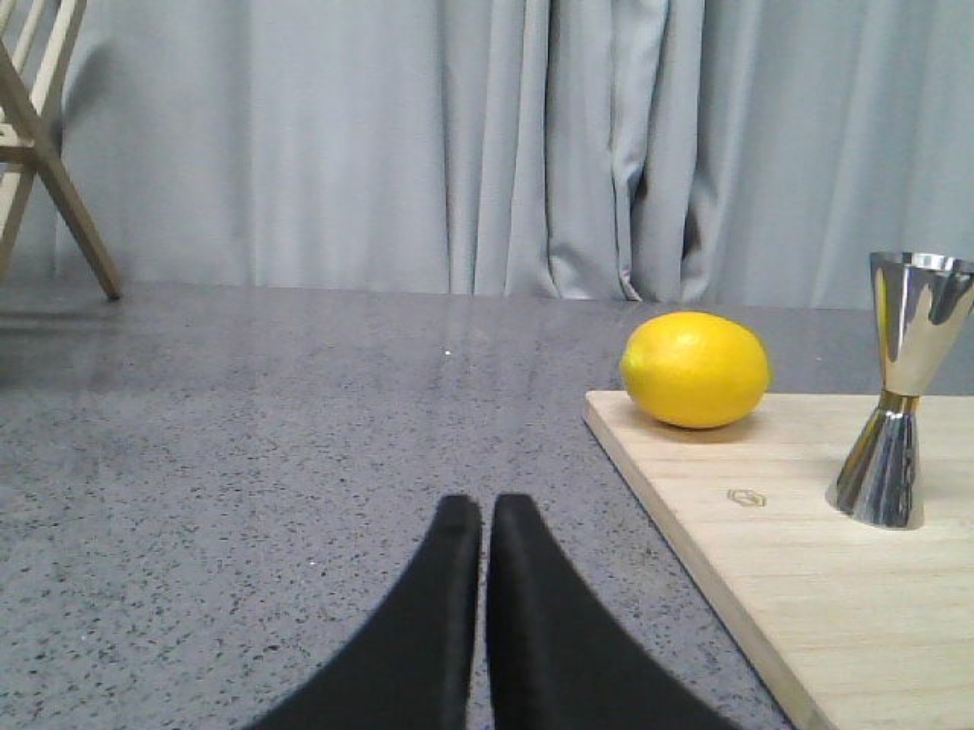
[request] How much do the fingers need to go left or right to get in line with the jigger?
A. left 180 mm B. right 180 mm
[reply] B. right 180 mm
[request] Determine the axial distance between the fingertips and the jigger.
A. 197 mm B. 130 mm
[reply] A. 197 mm
